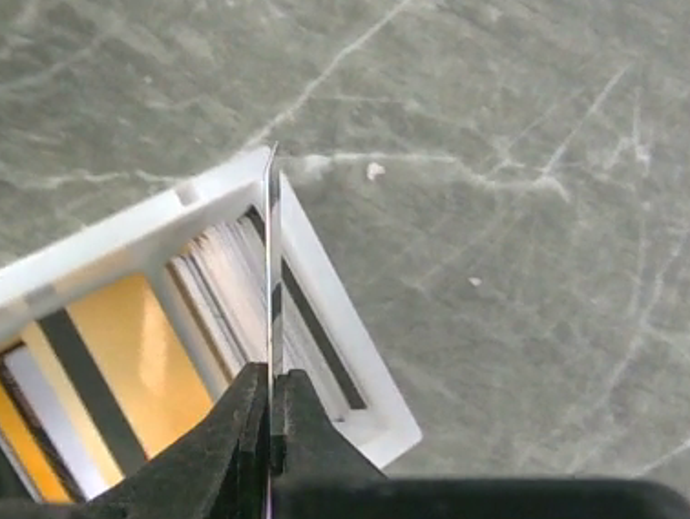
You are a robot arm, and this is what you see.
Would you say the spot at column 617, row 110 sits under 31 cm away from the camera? No.
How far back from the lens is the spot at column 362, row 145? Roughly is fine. 0.36 m.
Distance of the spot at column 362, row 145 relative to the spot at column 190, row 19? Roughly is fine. 0.10 m.
